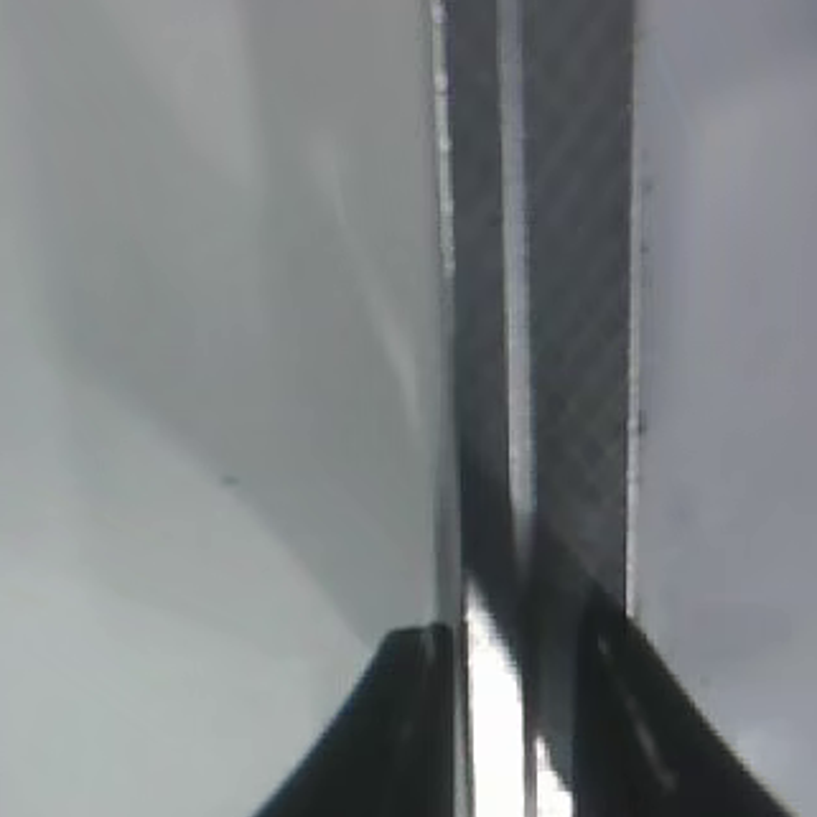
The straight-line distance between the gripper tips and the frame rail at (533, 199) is five centimetres.
